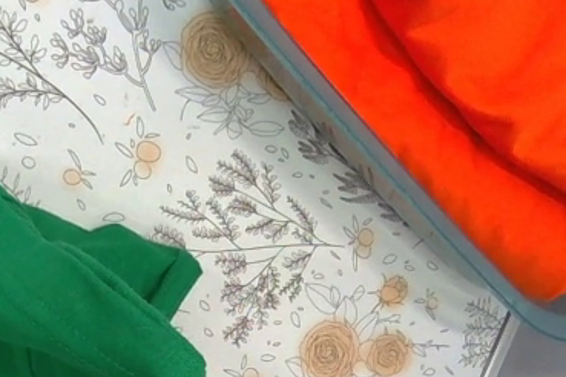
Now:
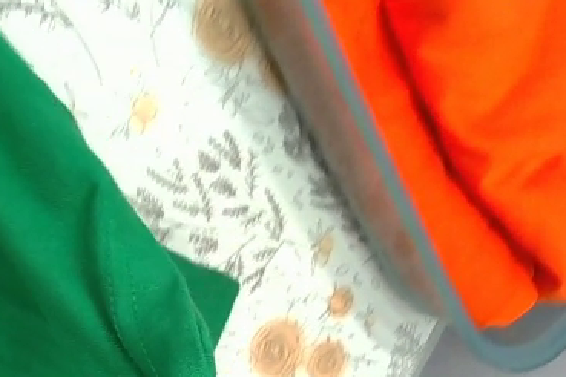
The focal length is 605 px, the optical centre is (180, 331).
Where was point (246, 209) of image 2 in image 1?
[270, 222]
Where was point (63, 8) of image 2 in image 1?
[54, 83]
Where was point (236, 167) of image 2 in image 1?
[252, 184]
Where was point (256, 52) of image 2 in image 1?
[252, 68]
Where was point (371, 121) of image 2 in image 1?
[359, 123]
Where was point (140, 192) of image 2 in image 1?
[157, 230]
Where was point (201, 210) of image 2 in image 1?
[223, 234]
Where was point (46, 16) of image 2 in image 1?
[40, 95]
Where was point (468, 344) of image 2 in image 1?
[526, 323]
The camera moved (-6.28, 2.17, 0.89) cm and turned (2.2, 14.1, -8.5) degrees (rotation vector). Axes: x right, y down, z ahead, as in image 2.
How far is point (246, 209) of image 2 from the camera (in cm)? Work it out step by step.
In image 1: (270, 222)
Lens distortion: small
Corrected for the turn = (270, 222) rotated by (-2.2, -14.1, 8.5) degrees = (134, 250)
Parallax in x = 134 − 246 = -112 px
Pixels from centre = 134 − 180 = -46 px
Depth = (focal length × move right − pixels from centre × move ahead) / parallax = (605 × (-6.28) − (-46) × 0.89) / (-112) = (-3799.4 − (-40.94)) / (-112) = -3758.46 / (-112) = 33.6 cm
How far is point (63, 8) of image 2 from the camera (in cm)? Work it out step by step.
In image 1: (54, 83)
Lens distortion: small
Corrected for the turn = (54, 83) rotated by (-2.2, -14.1, 8.5) degrees = (-69, 63)
Parallax in x = -69 − 63 = -132 px
Pixels from centre = -69 − 180 = -249 px
Depth = (focal length × move right − pixels from centre × move ahead) / parallax = (605 × (-6.28) − (-249) × 0.89) / (-132) = (-3799.4 − (-221.61)) / (-132) = -3577.79 / (-132) = 27.1 cm
